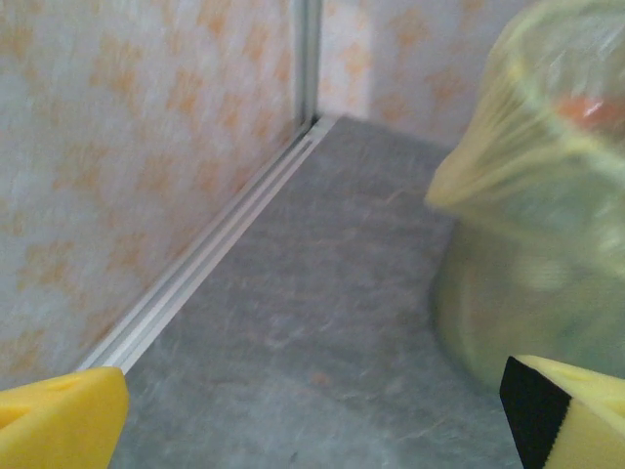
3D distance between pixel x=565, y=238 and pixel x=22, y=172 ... 37 cm.
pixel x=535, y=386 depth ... 8 cm.
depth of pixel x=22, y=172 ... 30 cm.
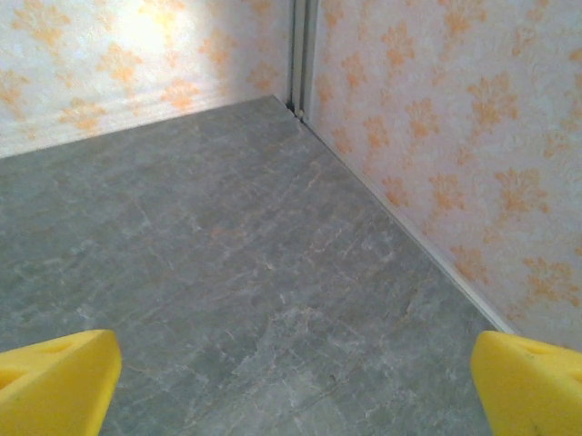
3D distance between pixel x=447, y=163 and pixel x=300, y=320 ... 25 cm.
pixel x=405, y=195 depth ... 50 cm.
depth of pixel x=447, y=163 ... 42 cm.
